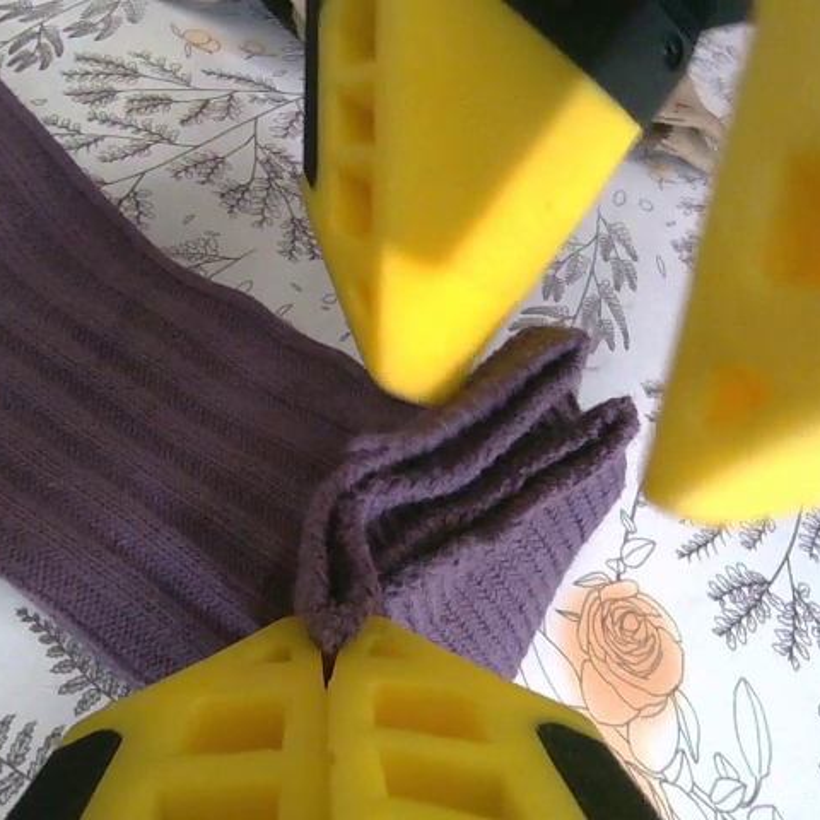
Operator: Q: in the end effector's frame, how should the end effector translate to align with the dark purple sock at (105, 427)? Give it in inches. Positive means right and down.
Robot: [-1.7, -0.5]
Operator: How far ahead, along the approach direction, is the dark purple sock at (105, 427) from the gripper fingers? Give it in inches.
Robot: 1.8
